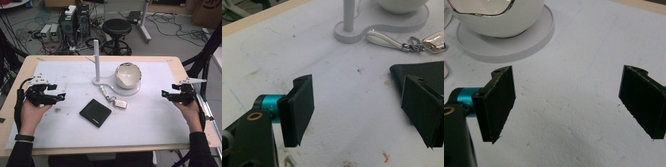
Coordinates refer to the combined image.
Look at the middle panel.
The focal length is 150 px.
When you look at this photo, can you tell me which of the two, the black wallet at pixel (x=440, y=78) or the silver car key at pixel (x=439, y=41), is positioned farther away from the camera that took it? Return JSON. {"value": "silver car key"}
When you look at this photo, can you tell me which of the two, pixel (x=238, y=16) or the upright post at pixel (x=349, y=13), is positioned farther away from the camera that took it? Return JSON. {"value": "pixel (x=238, y=16)"}
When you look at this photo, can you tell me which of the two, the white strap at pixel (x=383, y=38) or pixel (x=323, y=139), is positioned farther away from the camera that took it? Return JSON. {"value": "white strap at pixel (x=383, y=38)"}
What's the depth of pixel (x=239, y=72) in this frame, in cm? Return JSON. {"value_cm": 26.5}
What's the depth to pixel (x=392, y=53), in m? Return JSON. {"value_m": 0.282}
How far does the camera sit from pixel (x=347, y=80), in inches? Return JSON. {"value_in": 9.8}
